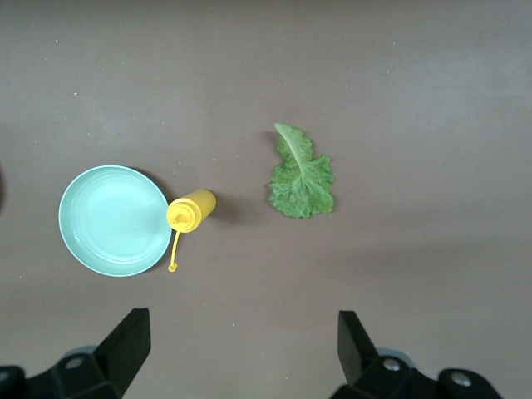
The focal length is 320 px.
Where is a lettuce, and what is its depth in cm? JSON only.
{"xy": [303, 178], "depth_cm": 54.2}
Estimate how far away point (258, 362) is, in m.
0.62
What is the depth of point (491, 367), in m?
0.61
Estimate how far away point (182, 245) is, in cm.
58.7
